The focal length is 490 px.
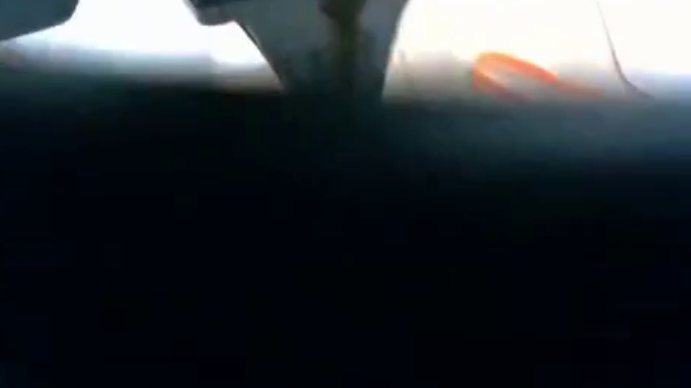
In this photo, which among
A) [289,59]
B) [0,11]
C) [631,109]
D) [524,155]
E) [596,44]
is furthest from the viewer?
[596,44]

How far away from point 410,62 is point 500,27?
0.208 ft

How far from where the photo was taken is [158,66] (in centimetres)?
25.0

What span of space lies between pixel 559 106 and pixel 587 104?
0.015m

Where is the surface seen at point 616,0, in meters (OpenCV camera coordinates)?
(0.163, -0.116, 0.301)

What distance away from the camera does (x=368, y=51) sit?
149mm

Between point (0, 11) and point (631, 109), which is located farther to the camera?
point (631, 109)

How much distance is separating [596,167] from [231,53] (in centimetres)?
18.6

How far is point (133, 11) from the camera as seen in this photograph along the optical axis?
0.279 m

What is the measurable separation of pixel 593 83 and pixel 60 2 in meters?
0.241

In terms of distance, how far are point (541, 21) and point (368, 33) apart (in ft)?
0.615

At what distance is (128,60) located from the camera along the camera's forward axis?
0.252 meters

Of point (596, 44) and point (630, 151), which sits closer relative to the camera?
point (630, 151)

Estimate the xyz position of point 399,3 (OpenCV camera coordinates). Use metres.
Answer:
(0.015, -0.053, 0.140)

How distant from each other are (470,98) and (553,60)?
5.9cm

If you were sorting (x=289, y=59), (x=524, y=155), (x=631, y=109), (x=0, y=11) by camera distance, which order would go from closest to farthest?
(x=0, y=11) → (x=289, y=59) → (x=524, y=155) → (x=631, y=109)

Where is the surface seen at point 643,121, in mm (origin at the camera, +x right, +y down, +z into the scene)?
(144, -35, 239)

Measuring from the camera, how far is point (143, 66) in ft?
0.820

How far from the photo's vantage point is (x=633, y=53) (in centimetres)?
26.8

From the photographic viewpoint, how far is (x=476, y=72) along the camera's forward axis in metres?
0.257

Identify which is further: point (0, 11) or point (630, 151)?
point (630, 151)

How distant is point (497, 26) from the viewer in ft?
0.931

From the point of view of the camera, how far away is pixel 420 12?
29.0cm
